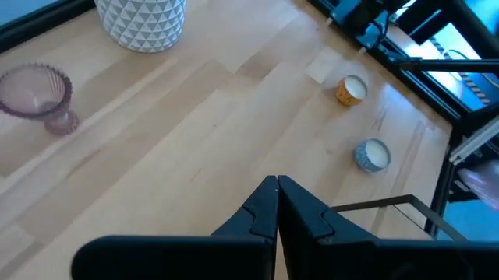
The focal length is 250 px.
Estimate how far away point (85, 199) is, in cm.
32.0
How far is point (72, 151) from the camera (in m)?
0.334
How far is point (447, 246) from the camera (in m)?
0.034
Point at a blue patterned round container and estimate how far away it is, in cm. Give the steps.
Pixel: (373, 158)
Edges: (360, 143), (384, 167)
Apparent span = sqrt((384 - 360)^2 + (167 - 143)^2) = 34 px
Physical span: about 6.0 cm
Distance = focal length * physical span / apparent span = 250 * 6.0 / 34 = 44.1 cm
